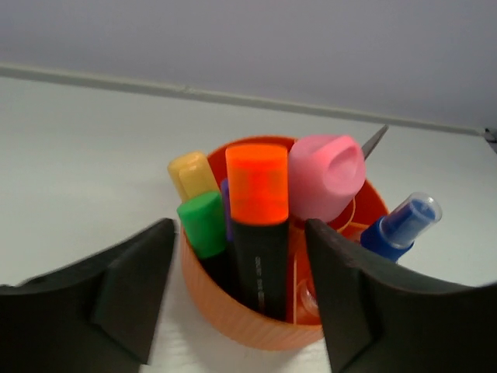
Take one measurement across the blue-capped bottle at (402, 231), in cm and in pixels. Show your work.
Real size ≈ 1.8 cm
Edge pixels: (389, 213), (412, 245)
Size in pixels = √((412 − 389)² + (245 − 213)²) = 39 px
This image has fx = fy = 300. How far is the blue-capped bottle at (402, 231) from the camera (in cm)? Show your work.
Depth = focal length × real size ÷ size in pixels = 300 × 1.8 ÷ 39 = 13.8 cm
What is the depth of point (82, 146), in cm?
31.8
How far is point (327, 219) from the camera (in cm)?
16.4
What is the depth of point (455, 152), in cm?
45.6
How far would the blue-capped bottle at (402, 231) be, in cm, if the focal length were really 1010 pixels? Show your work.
Depth = focal length × real size ÷ size in pixels = 1010 × 1.8 ÷ 39 = 46.6 cm
